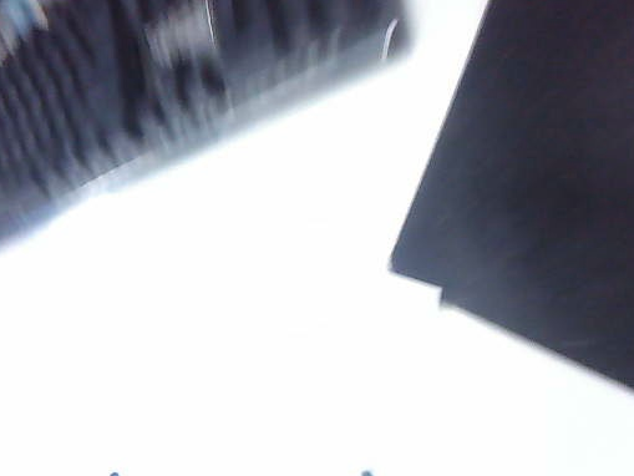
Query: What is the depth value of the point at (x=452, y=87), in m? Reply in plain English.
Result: The camera is separated from the point at (x=452, y=87) by 0.242 m.
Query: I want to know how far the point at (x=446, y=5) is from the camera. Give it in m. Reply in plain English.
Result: The distance from the camera to the point at (x=446, y=5) comes out to 0.251 m.
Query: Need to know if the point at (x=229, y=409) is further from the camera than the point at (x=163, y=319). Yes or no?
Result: No
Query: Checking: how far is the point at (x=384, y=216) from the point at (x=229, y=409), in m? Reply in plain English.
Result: The point at (x=229, y=409) lies at a distance from the point at (x=384, y=216) of about 0.127 m.
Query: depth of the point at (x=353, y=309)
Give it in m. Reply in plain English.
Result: The camera sees the point at (x=353, y=309) at a depth of 0.251 m.
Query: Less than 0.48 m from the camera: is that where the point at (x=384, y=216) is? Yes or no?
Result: Yes
